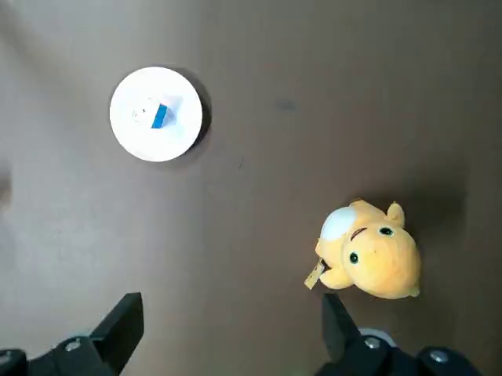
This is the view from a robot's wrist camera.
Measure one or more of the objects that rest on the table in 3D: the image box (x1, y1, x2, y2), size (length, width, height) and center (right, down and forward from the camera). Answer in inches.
- yellow plush toy: [305, 200, 421, 299], [7.0, 4.7, 9.0], [7.2, 4.3, 20.5] in
- white round plate: [110, 67, 202, 162], [7.1, 7.0, 2.1], [-7.4, -5.7, 23.3] in

